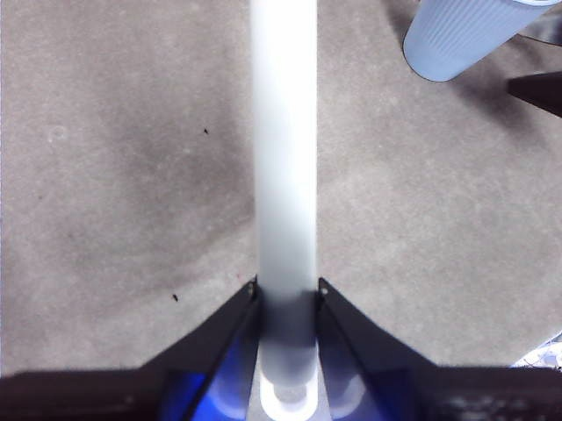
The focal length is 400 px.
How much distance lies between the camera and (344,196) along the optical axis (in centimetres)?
29.9

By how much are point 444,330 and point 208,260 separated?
0.17 metres

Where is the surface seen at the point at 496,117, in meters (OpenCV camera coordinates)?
(0.177, -0.079, 0.340)

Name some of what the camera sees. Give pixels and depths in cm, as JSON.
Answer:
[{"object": "cup brush", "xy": [283, 158], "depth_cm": 10.9}]

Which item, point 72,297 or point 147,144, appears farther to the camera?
point 147,144

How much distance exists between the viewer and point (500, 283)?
11.89 inches

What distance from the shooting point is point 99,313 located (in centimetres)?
25.1

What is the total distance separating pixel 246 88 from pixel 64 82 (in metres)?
0.13

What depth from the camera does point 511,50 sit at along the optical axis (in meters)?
0.36

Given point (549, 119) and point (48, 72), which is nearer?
point (48, 72)

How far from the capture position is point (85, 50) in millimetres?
295

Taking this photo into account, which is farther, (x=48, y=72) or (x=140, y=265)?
(x=48, y=72)

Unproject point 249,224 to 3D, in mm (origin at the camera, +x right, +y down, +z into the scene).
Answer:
(-27, 9, 281)

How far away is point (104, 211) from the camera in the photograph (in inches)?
10.55

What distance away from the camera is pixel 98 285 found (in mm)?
255

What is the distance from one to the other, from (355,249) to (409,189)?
6.7 centimetres

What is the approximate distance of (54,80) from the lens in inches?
11.25

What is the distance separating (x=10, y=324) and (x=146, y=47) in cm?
21.2
